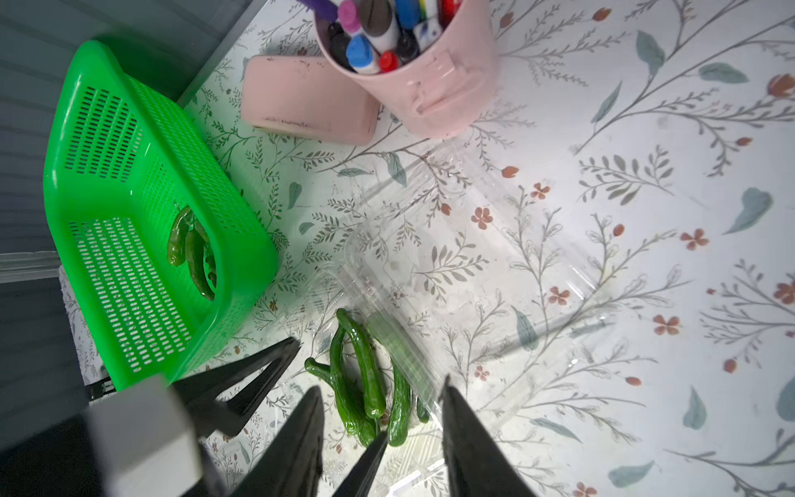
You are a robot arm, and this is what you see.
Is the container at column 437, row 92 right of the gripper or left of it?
right
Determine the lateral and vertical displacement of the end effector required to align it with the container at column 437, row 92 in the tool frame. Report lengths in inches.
1.2 in right / 3.5 in up
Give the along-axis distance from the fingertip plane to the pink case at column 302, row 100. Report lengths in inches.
about 9.5 in
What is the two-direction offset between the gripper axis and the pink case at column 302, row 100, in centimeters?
8.4 cm left / 8.3 cm up
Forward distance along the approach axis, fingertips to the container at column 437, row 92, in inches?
about 4.9 in
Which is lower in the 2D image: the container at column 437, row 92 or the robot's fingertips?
the robot's fingertips
